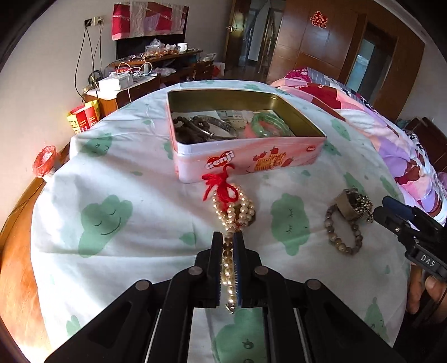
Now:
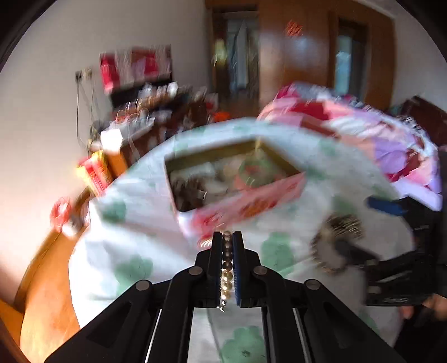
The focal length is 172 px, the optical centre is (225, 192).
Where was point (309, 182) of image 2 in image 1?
[323, 152]
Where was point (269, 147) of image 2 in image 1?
[285, 106]
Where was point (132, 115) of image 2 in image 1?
[133, 68]
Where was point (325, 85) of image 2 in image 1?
[337, 80]
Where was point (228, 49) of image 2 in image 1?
[246, 24]
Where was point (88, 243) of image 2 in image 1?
[58, 177]
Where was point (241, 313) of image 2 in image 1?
hidden
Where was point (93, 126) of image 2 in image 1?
[92, 76]
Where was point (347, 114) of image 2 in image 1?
[358, 108]
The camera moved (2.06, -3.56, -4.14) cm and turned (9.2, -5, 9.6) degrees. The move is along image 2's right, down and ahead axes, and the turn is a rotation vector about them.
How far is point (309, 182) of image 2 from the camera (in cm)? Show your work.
Match in image 1: (323, 152)
Lens distortion: too large to triangulate
Depth ≈ 28.5 cm
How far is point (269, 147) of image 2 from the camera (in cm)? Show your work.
Match in image 1: (285, 106)
Lens distortion: too large to triangulate
Depth ≈ 31.9 cm
